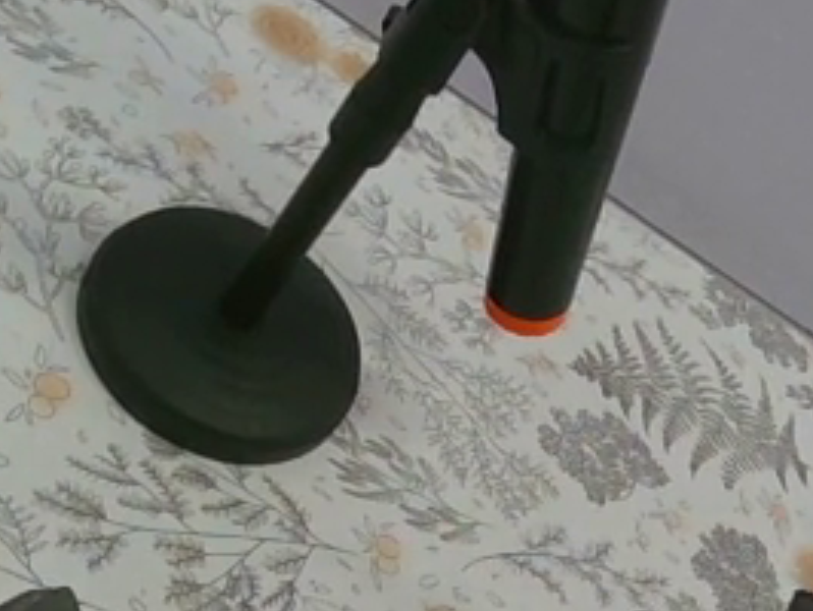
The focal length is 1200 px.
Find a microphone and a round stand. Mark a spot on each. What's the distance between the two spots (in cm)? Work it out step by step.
Microphone: at (218, 334), depth: about 45.7 cm
Round stand: at (246, 395), depth: about 45.2 cm
Gap in the image plane: about 2.6 cm
Depth gap = 45.7 - 45.2 = 0.5 cm
Distance = sqrt(gap in the image plane^2 + depth gap^2) = sqrt(2.6^2 + 0.5^2) = 2.6 cm
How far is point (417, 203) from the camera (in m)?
0.587
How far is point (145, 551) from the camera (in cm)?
41.3
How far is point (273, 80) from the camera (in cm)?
57.6
